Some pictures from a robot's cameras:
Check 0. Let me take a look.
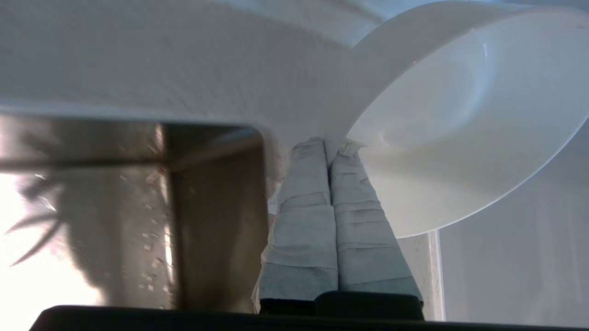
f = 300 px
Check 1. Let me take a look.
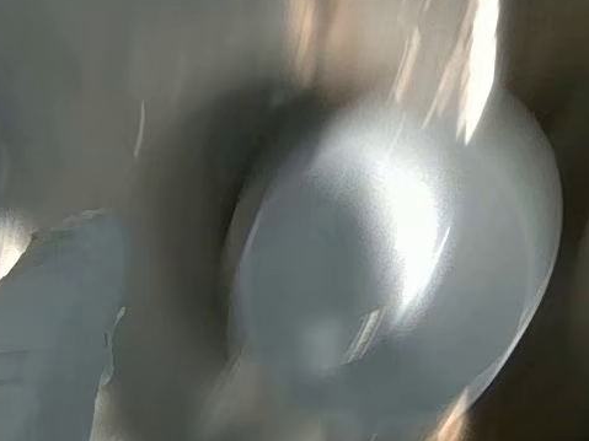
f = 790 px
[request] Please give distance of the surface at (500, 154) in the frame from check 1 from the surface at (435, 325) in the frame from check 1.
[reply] 7.0 centimeters
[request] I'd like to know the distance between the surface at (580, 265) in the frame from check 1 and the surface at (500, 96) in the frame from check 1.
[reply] About 7.4 centimeters.
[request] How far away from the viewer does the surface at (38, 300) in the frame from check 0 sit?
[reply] Its depth is about 30.7 centimeters.
